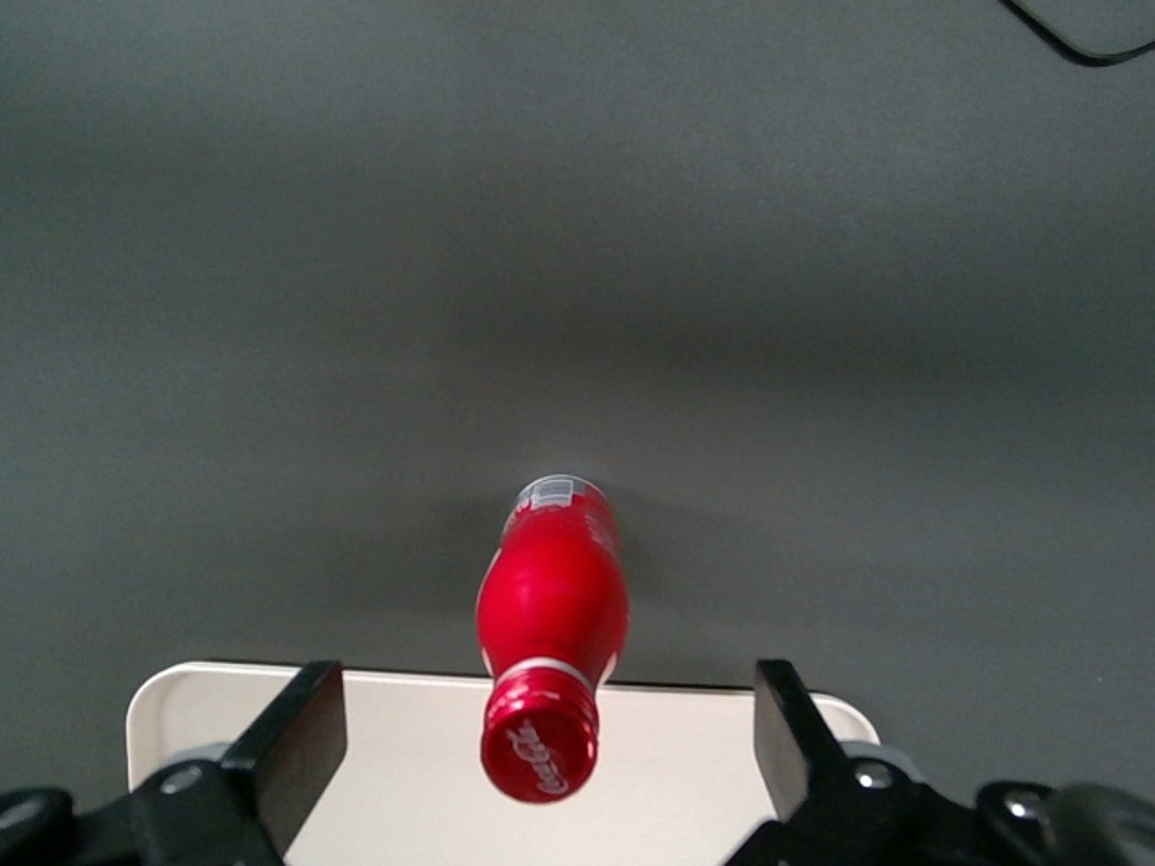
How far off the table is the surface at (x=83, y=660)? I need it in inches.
It's 0.0 in up.
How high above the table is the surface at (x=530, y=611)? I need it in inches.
It's 5.6 in up.
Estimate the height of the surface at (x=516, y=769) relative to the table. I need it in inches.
It's 7.2 in up.
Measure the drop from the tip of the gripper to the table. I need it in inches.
I'd estimate 7.3 in.
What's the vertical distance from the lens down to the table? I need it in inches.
It's 13.0 in up.
